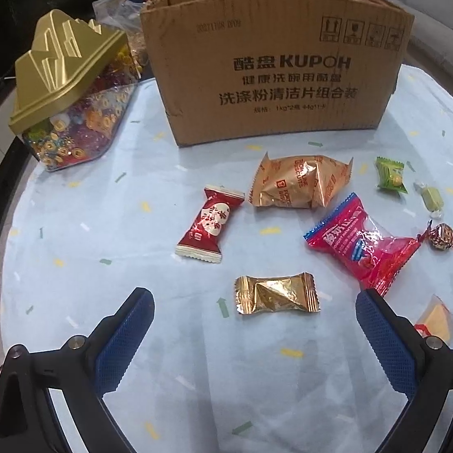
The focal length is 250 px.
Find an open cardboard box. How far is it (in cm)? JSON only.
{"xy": [278, 73], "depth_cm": 18.7}
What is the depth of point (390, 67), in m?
0.180
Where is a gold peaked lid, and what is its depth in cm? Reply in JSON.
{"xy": [67, 89], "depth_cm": 17.1}
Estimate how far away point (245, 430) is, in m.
0.122
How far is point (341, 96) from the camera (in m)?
0.214
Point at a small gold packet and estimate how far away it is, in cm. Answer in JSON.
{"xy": [275, 295], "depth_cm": 16.3}
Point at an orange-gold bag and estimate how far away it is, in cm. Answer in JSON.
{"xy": [298, 183], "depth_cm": 18.3}
